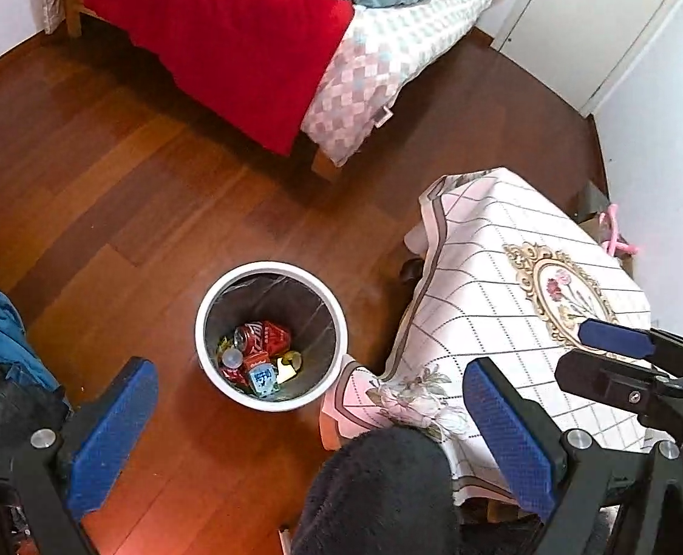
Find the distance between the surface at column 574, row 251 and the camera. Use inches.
It's 25.9 in away.
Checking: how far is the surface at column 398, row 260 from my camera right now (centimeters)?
I'd say 104.3 cm.
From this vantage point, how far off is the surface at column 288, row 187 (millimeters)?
It's 1034 mm away.
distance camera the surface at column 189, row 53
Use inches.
Somewhere near 32.8 in.
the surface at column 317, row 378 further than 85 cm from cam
no
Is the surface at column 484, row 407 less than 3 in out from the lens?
no
